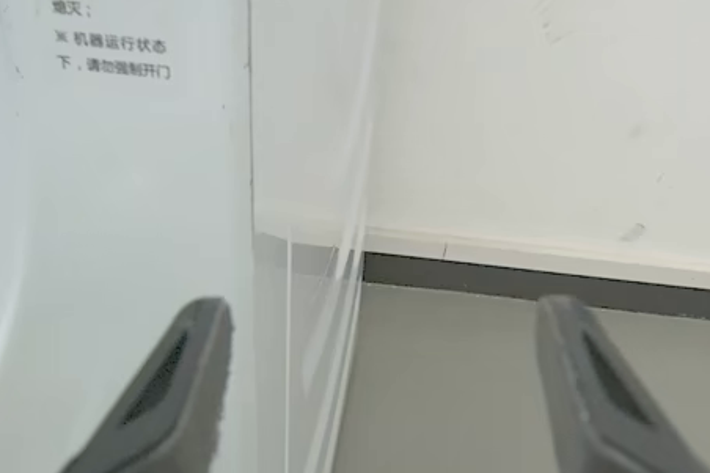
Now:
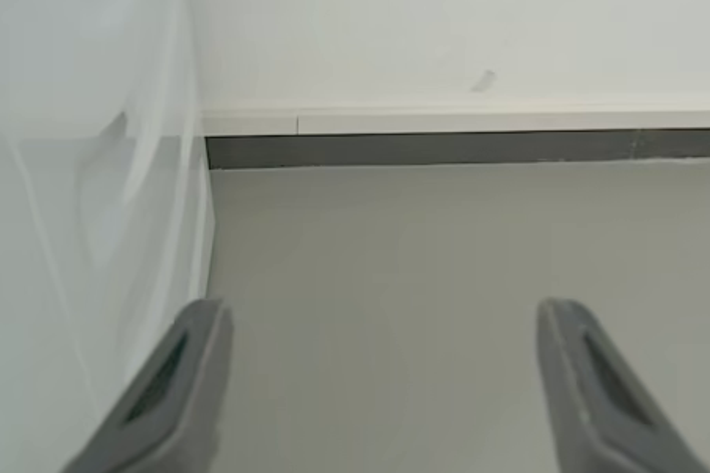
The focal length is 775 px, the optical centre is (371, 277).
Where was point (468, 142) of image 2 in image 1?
[611, 288]
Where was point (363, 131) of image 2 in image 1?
[510, 265]
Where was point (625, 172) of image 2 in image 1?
out of view
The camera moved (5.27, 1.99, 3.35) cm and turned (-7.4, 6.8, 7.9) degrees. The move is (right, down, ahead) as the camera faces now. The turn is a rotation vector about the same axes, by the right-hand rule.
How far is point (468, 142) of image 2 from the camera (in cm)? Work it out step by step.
Same point in image 1: (611, 288)
Lens distortion: small
Without the rotation = (611, 288) rotated by (7.4, -6.8, -7.9) degrees = (508, 163)
Disparity in x = 508 - 468 = 40 px
Pixels from centre = 508 - 371 = 137 px
Depth = (focal length * move right - pixels from centre * move ahead) / disparity = (775 * 5.27 - 137 * 3.35) / 40 = (4084.25 - 458.95) / 40 = 3625.3 / 40 = 90.6 cm
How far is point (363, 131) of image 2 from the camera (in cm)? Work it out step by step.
Same point in image 1: (510, 265)
Lens distortion: small
Without the rotation = (510, 265) rotated by (7.4, -6.8, -7.9) degrees = (408, 152)
Disparity in x = 408 - 363 = 45 px
Pixels from centre = 408 - 371 = 37 px
Depth = (focal length * move right - pixels from centre * move ahead) / disparity = (775 * 5.27 - 37 * 3.35) / 45 = (4084.25 - 123.95) / 45 = 3960.3 / 45 = 88.0 cm
